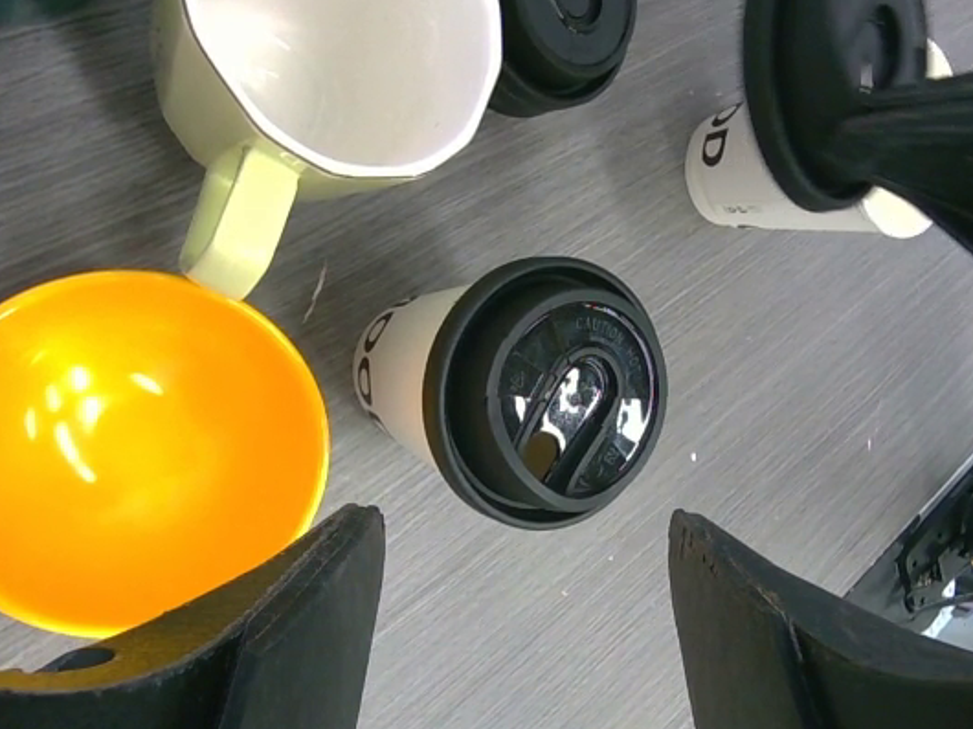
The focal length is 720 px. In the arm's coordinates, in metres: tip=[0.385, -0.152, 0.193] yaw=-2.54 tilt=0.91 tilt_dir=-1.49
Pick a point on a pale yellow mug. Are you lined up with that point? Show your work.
Pale yellow mug: pixel (307, 90)
Where the gripper would land if lowered vertically: (337, 445)
Error right in the image: about 0.006 m, ignoring height (the point only appears left of the landing spot because of the viewpoint)
Error up in the image: about 0.129 m
Image right, in the arm's axes = (cos(yaw), sin(yaw)) = (cos(-2.54), sin(-2.54)) = (-0.824, -0.566)
Image up, in the arm's axes = (-sin(yaw), cos(yaw)) = (0.566, -0.824)
Move = error right * image right + error up * image up = 0.006 * (-0.824, -0.566) + 0.129 * (0.566, -0.824) = (0.068, -0.110) m
New position = tip + move = (0.385, -0.152) + (0.068, -0.110) = (0.453, -0.262) m
Distance to move = sqrt(0.068^2 + (-0.110)^2) = 0.129 m
Lined up (within 0.02 m)? 0.129 >= 0.02, so no
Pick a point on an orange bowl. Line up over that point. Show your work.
Orange bowl: pixel (140, 434)
Where the gripper would land if lowered vertically: (337, 445)
Error right in the image: about -0.057 m
Error up in the image: about 0.004 m
Image right, in the arm's axes = (cos(yaw), sin(yaw)) = (cos(-2.54), sin(-2.54)) = (-0.824, -0.566)
Image up, in the arm's axes = (-sin(yaw), cos(yaw)) = (0.566, -0.824)
Move = error right * image right + error up * image up = -0.057 * (-0.824, -0.566) + 0.004 * (0.566, -0.824) = (0.049, 0.029) m
New position = tip + move = (0.385, -0.152) + (0.049, 0.029) = (0.434, -0.123) m
Distance to move = sqrt(0.049^2 + 0.029^2) = 0.057 m
Already lined up (within 0.02 m)? 0.057 >= 0.02, so no
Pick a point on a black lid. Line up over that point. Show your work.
Black lid: pixel (544, 388)
Where the gripper would land if lowered vertically: (337, 445)
Error right in the image: about 0.043 m
Error up in the image: about 0.022 m
Image right, in the arm's axes = (cos(yaw), sin(yaw)) = (cos(-2.54), sin(-2.54)) = (-0.824, -0.566)
Image up, in the arm's axes = (-sin(yaw), cos(yaw)) = (0.566, -0.824)
Move = error right * image right + error up * image up = 0.043 * (-0.824, -0.566) + 0.022 * (0.566, -0.824) = (-0.023, -0.042) m
New position = tip + move = (0.385, -0.152) + (-0.023, -0.042) = (0.362, -0.194) m
Distance to move = sqrt((-0.023)^2 + (-0.042)^2) = 0.048 m
Already lined up (within 0.02 m)? 0.048 >= 0.02, so no
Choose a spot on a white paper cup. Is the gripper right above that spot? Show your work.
White paper cup: pixel (735, 191)
Where the gripper would land if lowered vertically: (337, 445)
Error right in the image: about 0.218 m
Error up in the image: about 0.112 m
Image right, in the arm's axes = (cos(yaw), sin(yaw)) = (cos(-2.54), sin(-2.54)) = (-0.824, -0.566)
Image up, in the arm's axes = (-sin(yaw), cos(yaw)) = (0.566, -0.824)
Move = error right * image right + error up * image up = 0.218 * (-0.824, -0.566) + 0.112 * (0.566, -0.824) = (-0.116, -0.216) m
New position = tip + move = (0.385, -0.152) + (-0.116, -0.216) = (0.269, -0.368) m
Distance to move = sqrt((-0.116)^2 + (-0.216)^2) = 0.245 m
Lined up (within 0.02 m)? 0.245 >= 0.02, so no
